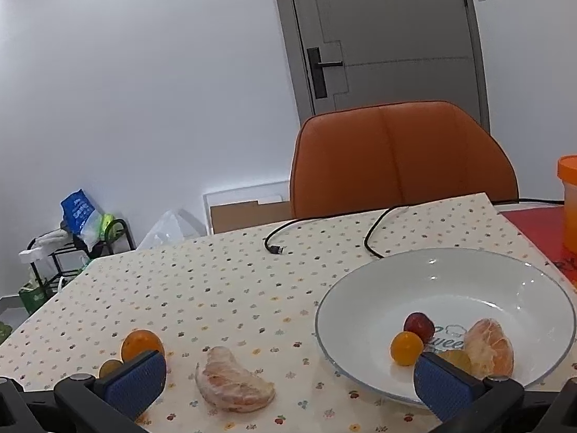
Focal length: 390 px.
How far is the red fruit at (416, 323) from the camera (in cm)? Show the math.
True span ≈ 2.5 cm
Edge pixels: (406, 317), (434, 334)
Span in pixels = √((434 − 406)² + (334 − 317)²) = 33 px
Depth = focal length × true span / span in pixels = 390 × 2.5 / 33 = 29.5 cm
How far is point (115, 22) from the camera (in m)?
1.489
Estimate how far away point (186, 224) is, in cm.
179.8
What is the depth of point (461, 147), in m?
0.711
